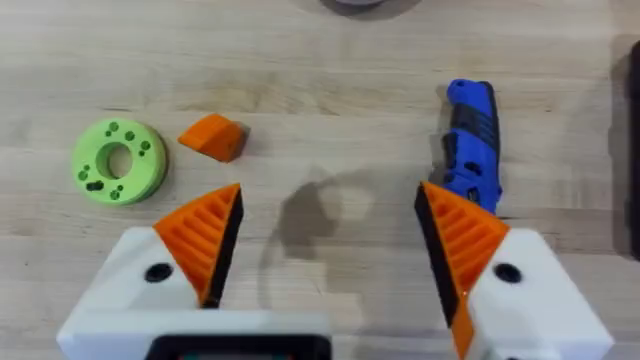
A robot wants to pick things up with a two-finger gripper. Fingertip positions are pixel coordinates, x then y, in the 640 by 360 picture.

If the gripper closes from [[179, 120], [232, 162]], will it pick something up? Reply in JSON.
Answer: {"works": true}

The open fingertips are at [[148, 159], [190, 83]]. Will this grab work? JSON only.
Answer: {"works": false, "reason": "misses"}

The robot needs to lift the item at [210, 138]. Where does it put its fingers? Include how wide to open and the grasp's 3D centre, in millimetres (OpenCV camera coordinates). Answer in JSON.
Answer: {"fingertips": [[186, 174], [229, 98]], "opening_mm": 79, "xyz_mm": [-105, -35, 330]}

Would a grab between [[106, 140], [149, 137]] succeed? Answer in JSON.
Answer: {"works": false, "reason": "too_narrow"}

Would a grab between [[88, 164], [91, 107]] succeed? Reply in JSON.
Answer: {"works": false, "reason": "finger_hits_object"}

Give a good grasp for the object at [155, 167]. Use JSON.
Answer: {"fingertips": [[124, 161], [136, 112]]}

